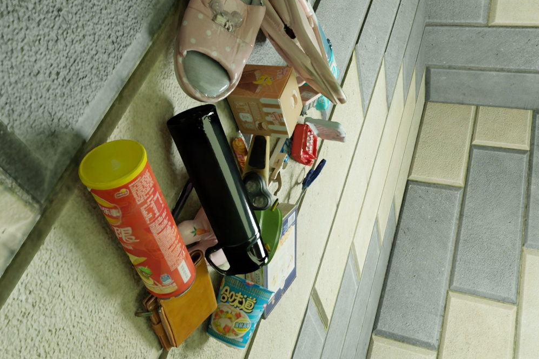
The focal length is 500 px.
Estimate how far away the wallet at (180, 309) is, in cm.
70.5
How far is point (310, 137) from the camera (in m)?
1.048
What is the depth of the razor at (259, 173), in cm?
81.2
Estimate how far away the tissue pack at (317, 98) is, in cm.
116.9
